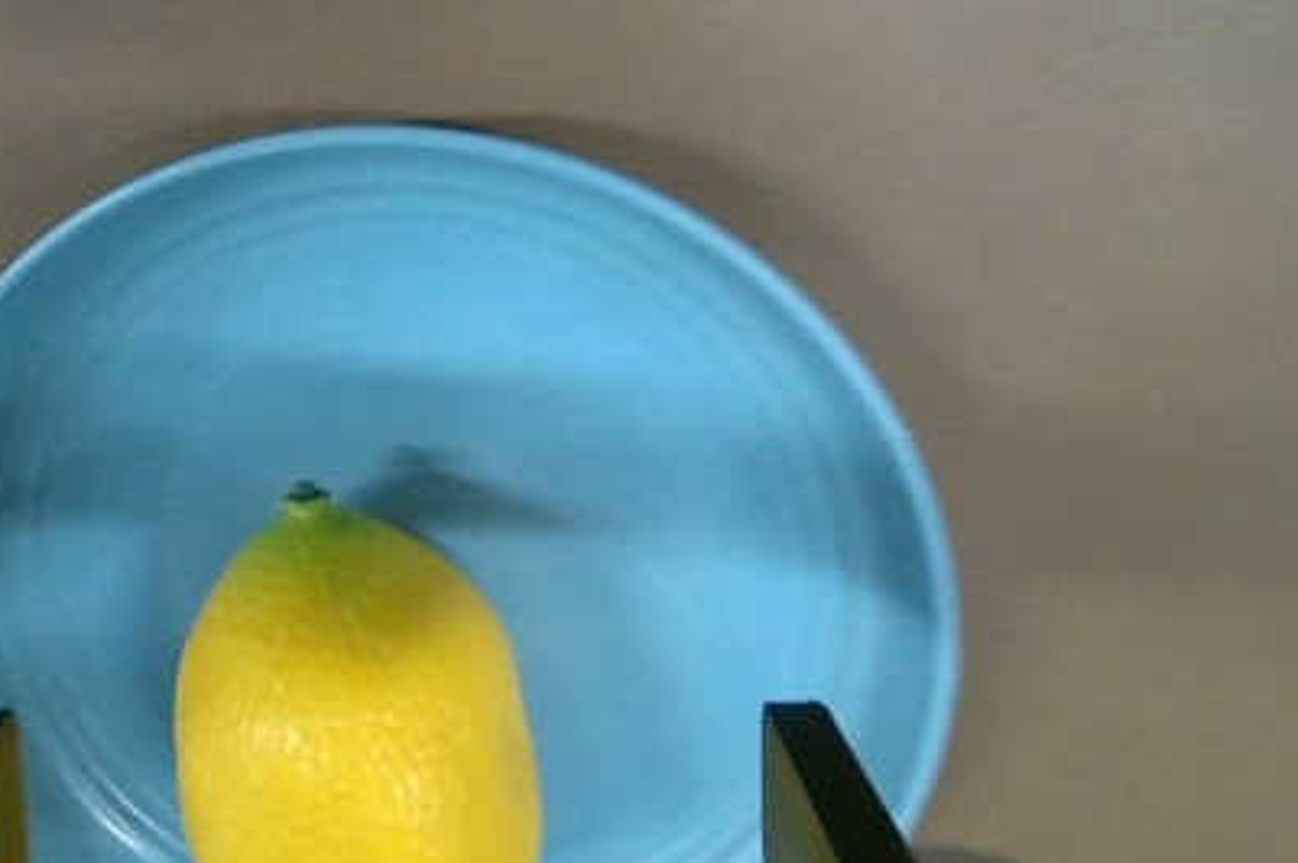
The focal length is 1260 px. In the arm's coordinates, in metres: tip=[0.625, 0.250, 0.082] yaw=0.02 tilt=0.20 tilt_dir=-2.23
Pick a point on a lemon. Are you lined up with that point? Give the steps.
Lemon: at (352, 721)
Spot straight below the gripper: (468, 468)
Offset right in the image ≈ -0.012 m
Offset up in the image ≈ -0.020 m
Image right, in the arm's axes = (cos(yaw), sin(yaw)) = (cos(0.02), sin(0.02)) = (1.000, 0.020)
Image up, in the arm's axes = (-sin(yaw), cos(yaw)) = (-0.020, 1.000)
Move = offset right * image right + offset up * image up = -0.012 * (1.000, 0.020) + (-0.020) * (-0.020, 1.000) = (-0.012, -0.020) m
New position = tip + move = (0.625, 0.250) + (-0.012, -0.020) = (0.613, 0.230) m
Distance to move = sqrt((-0.012)^2 + (-0.020)^2) = 0.023 m
Lined up (within 0.02 m)? 0.023 >= 0.02, so no
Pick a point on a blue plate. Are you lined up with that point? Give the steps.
Blue plate: at (459, 326)
Spot straight below the gripper: (468, 468)
Offset right in the image ≈ -0.001 m
Offset up in the image ≈ 0.029 m
Image right, in the arm's axes = (cos(yaw), sin(yaw)) = (cos(0.02), sin(0.02)) = (1.000, 0.020)
Image up, in the arm's axes = (-sin(yaw), cos(yaw)) = (-0.020, 1.000)
Move = offset right * image right + offset up * image up = -0.001 * (1.000, 0.020) + 0.029 * (-0.020, 1.000) = (-0.002, 0.029) m
New position = tip + move = (0.625, 0.250) + (-0.002, 0.029) = (0.623, 0.279) m
Distance to move = sqrt((-0.002)^2 + 0.029^2) = 0.029 m
Lined up (within 0.02 m)? 0.029 >= 0.02, so no
